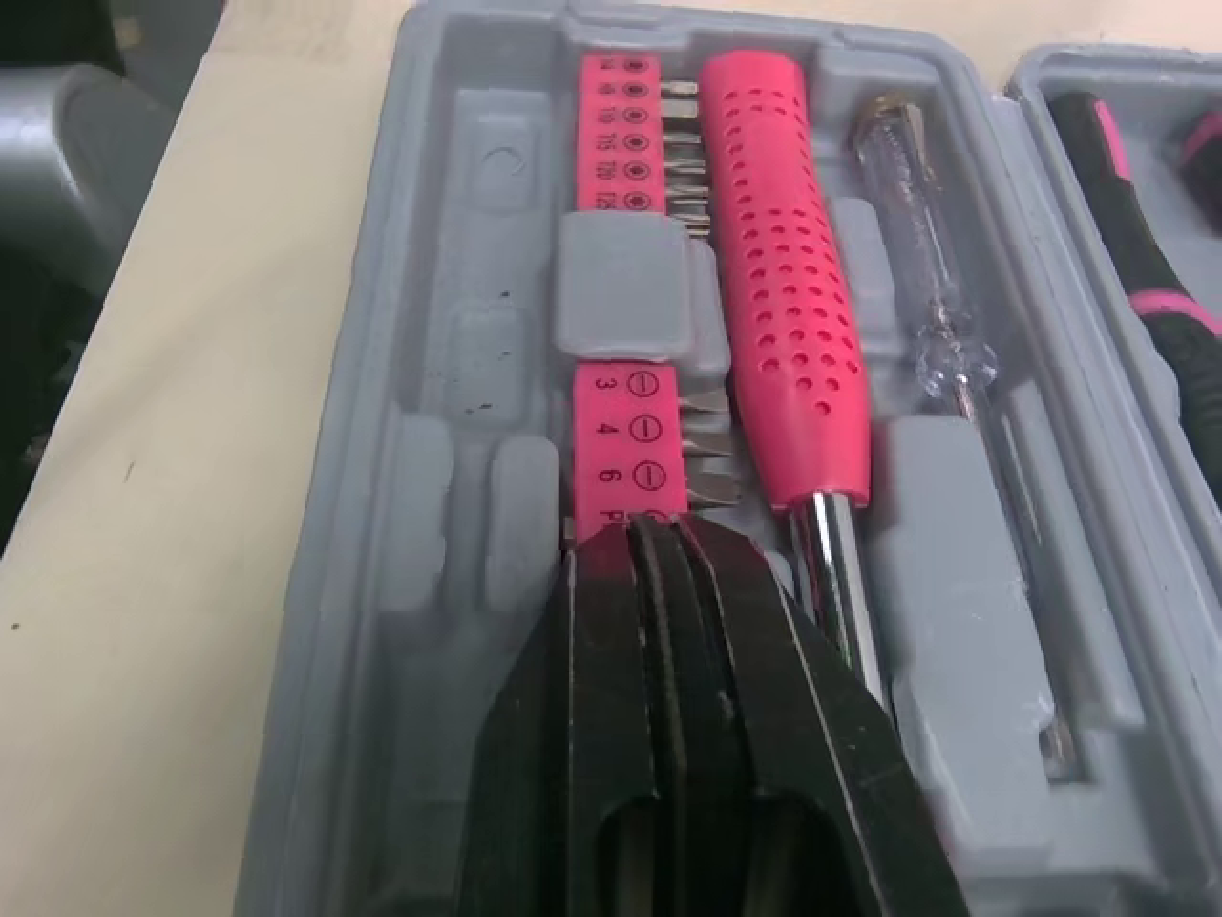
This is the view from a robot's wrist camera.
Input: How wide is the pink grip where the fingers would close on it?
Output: 0.021 m.
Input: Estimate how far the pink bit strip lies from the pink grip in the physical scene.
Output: 0.034 m.
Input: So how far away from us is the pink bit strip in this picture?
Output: 0.113 m.
